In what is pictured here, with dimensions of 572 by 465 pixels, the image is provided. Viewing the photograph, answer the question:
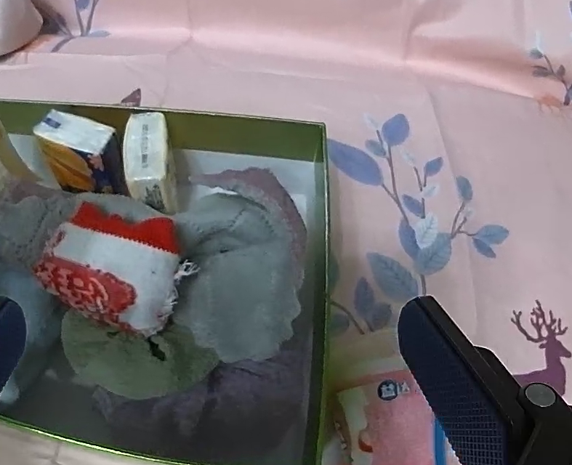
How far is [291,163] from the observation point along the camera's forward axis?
0.294 metres

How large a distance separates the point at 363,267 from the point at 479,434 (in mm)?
223

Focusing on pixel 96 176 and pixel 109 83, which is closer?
pixel 96 176

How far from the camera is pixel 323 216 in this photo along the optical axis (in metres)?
0.235

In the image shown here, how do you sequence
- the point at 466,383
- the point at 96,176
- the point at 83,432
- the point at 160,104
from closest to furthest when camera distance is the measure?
the point at 466,383 < the point at 83,432 < the point at 96,176 < the point at 160,104

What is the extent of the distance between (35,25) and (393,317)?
0.441m

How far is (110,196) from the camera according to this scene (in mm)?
210

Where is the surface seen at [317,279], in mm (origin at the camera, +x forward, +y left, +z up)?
(237, -17, -25)

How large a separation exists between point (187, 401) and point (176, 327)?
0.036 meters

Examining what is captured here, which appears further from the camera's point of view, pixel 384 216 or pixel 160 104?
pixel 160 104

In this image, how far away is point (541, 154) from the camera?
1.260 feet

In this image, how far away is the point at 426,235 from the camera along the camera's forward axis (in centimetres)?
31.5

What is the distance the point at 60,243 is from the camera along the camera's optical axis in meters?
0.184

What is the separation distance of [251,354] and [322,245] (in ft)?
0.220

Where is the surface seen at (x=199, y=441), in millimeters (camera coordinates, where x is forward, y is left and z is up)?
(194, 37, -100)

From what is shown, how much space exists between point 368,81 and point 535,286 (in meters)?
0.246

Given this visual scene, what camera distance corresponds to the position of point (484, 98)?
41.8 cm

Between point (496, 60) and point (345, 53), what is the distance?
0.174m

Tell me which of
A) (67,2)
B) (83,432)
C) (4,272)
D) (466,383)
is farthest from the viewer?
(67,2)

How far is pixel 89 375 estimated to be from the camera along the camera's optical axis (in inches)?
7.50

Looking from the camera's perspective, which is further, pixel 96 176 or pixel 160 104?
pixel 160 104

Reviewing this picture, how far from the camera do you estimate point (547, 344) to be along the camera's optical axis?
0.273 m

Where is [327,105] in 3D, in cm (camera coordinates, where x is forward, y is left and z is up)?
(38.3, -3.8, 11.0)
